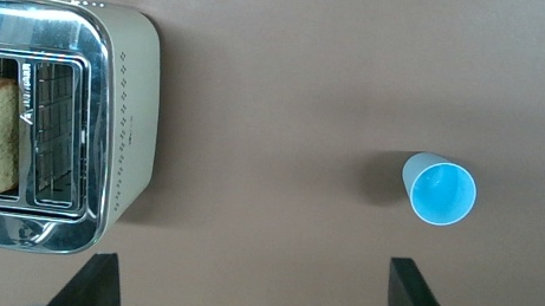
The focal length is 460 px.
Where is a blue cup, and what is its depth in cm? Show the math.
Position in the image: (441, 189)
Edge pixels: (402, 174), (471, 208)
Span in pixels = √((471 - 402)² + (208 - 174)²) = 77 px
Real span ≈ 9.1 cm
Distance from the camera = focal length · real span / span in pixels = 460 · 9.1 / 77 = 54.4 cm
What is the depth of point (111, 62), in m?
0.429
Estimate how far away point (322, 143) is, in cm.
61.6
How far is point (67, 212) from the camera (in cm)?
45.1
